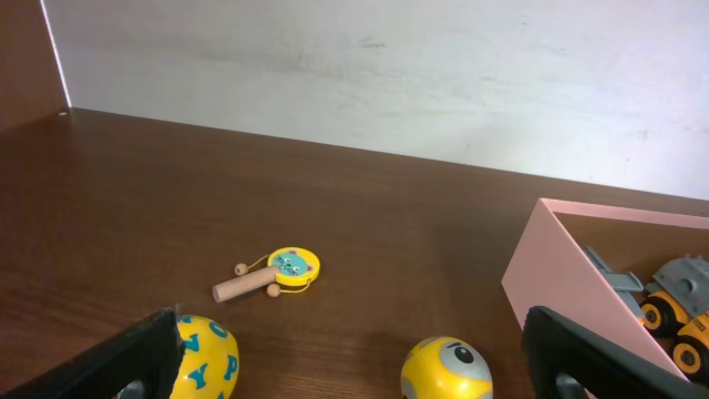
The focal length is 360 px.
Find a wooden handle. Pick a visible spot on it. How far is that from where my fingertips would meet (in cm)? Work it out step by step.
Where the fingertips would meet: pixel (352, 327), depth ≈ 9.5 cm
Wooden handle: pixel (242, 284), depth ≈ 30.7 cm
Ahead = object depth - fingertip depth = 30.7 - 9.5 = 21.2 cm
Right of the fingertips ≈ -9.7 cm
Down from the fingertips ≈ 3.8 cm
Distance = sqrt(ahead^2 + right^2 + down^2) = sqrt(21.2^2 + (-9.7)^2 + 3.8^2) = 23.6 cm
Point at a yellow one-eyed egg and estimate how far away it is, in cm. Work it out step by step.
Pixel: (444, 370)
Edges: (402, 367), (487, 367)
Size in pixels = 487 - 402 = 85 px
True size ≈ 5.3 cm
Distance = focal length * true size / size in pixels = 360 * 5.3 / 85 = 22.4 cm
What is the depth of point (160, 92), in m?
0.606
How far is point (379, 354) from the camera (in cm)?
28.3
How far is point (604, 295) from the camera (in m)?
0.228
